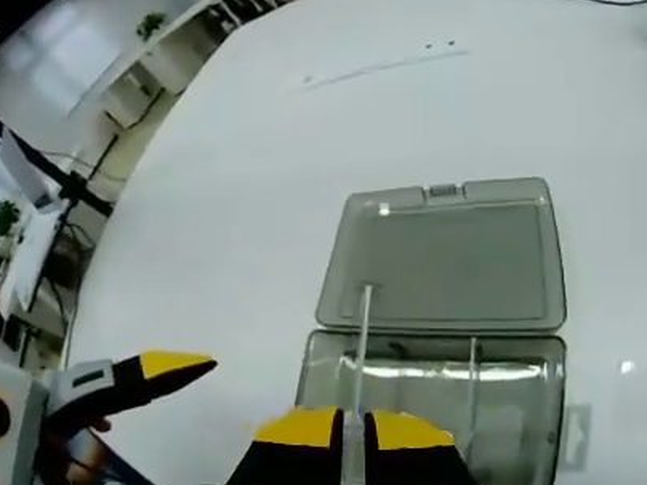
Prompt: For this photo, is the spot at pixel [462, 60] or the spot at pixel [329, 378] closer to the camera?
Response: The spot at pixel [329, 378]

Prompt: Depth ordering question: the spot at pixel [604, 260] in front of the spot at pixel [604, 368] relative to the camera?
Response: Nope

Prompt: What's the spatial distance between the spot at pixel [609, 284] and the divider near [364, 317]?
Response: 177 millimeters

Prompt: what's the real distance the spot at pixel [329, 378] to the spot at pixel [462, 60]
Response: 395 millimeters

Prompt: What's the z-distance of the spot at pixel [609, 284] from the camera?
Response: 172 millimeters

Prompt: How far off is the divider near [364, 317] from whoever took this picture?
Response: 209 millimeters

